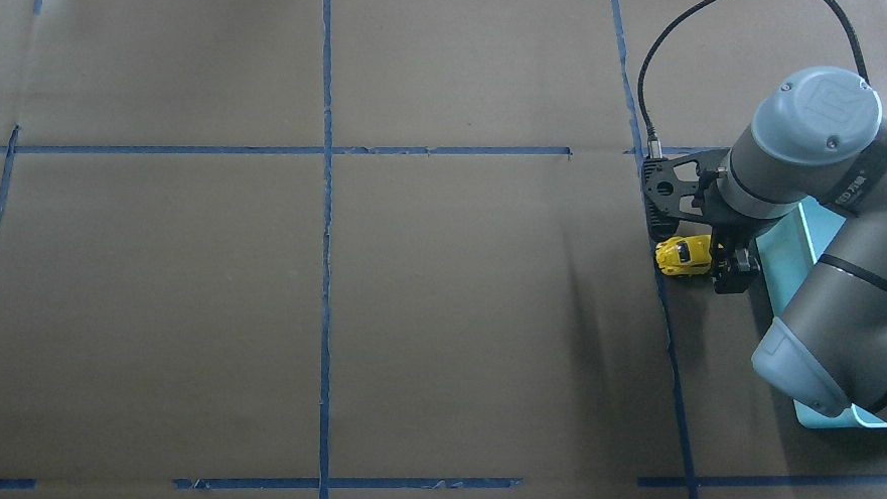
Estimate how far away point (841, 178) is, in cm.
53.8
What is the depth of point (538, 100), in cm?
92.9
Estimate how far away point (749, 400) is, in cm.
79.2
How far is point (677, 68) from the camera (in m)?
0.94
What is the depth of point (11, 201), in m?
0.86
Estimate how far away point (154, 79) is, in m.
0.93
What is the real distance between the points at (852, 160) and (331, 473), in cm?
55.4
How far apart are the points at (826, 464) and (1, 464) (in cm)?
89.5
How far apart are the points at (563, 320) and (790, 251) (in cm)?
25.4
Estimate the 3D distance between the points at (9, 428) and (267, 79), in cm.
52.2
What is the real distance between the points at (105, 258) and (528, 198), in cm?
52.4
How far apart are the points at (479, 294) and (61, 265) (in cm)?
49.8
